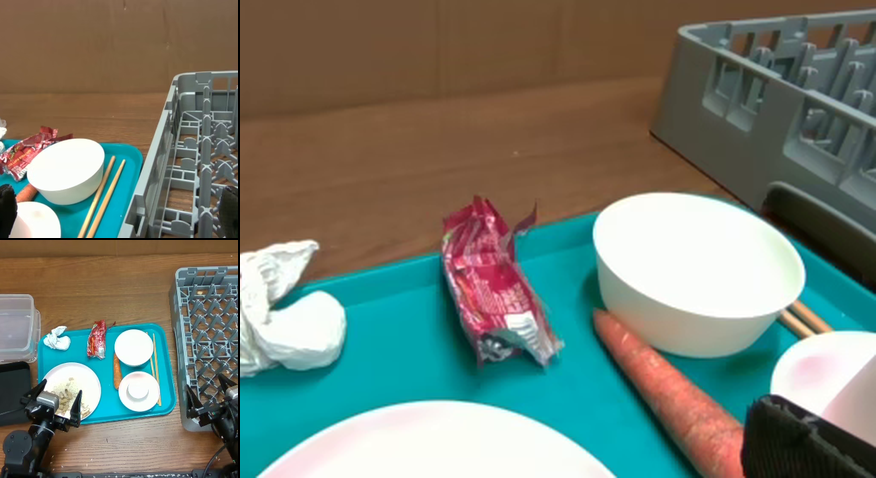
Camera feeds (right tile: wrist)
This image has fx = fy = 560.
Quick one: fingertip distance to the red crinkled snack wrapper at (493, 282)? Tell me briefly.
My estimate: 25.2 cm.
